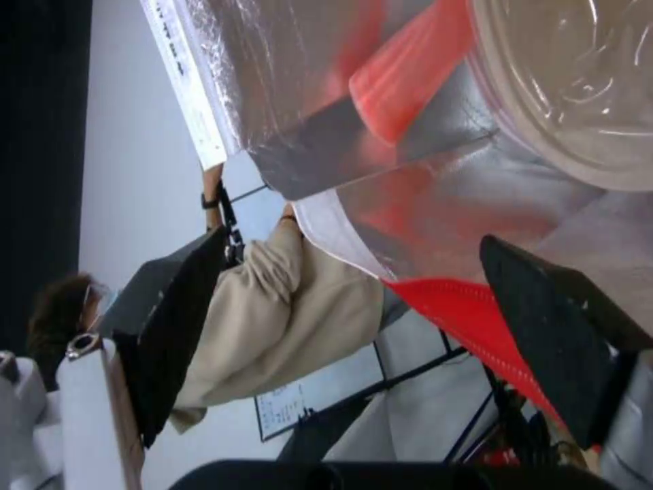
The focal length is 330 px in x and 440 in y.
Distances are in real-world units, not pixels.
| line length the spot at pixel (x=46, y=195) to the spot at pixel (x=294, y=345) | 10 ft |
| line length the spot at pixel (x=424, y=340) to the spot at pixel (x=337, y=301) | 6 ft |
| line length the spot at pixel (x=424, y=350) to the spot at pixel (x=90, y=251) | 10 ft |
| camera-to-spot at pixel (x=294, y=345) distance | 3 ft |
| the spot at pixel (x=424, y=350) z distance from camera | 8 ft |
| the spot at pixel (x=46, y=195) camera range | 9 ft |
| the spot at pixel (x=131, y=159) vs the spot at pixel (x=424, y=340) closest | The spot at pixel (x=424, y=340) |
